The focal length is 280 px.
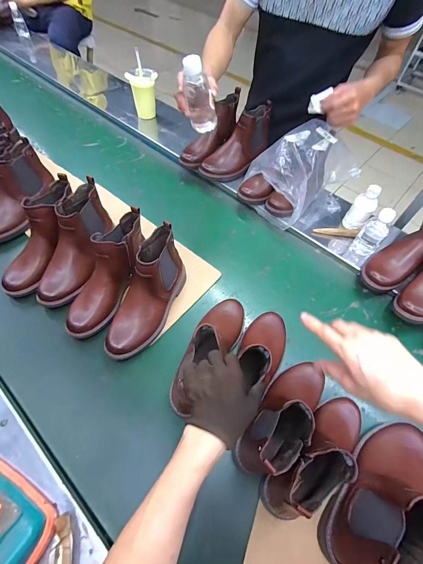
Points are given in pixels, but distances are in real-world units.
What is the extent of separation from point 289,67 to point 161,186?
50.6 cm

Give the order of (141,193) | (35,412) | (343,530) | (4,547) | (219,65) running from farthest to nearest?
(141,193) → (219,65) → (35,412) → (343,530) → (4,547)

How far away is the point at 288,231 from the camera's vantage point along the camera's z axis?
0.809 meters

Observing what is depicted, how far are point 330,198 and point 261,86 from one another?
426mm

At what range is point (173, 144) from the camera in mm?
1042

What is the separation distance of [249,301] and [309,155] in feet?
1.436

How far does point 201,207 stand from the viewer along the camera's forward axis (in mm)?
890

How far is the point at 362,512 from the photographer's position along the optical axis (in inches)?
15.99

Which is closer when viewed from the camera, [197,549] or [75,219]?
[197,549]

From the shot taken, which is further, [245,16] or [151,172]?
[151,172]

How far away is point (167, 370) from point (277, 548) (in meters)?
0.351

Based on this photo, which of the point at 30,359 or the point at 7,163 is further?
the point at 7,163

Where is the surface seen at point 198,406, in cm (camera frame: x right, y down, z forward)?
(-1.7, 15.6, 34.5)

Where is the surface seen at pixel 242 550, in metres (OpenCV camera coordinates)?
(0.049, 0.423, 0.436)

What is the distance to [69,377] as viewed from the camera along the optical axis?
0.596 m

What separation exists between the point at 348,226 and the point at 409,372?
0.618m

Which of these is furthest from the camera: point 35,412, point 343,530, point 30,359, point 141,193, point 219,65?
point 141,193

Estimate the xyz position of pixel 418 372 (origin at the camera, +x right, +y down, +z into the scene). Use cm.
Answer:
(21.1, 9.2, 28.2)

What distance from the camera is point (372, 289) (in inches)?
27.15

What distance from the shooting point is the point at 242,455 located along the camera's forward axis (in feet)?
1.528

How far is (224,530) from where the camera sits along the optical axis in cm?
45.3

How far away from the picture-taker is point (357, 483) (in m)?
0.447

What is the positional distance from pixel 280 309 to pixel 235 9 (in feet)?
2.605
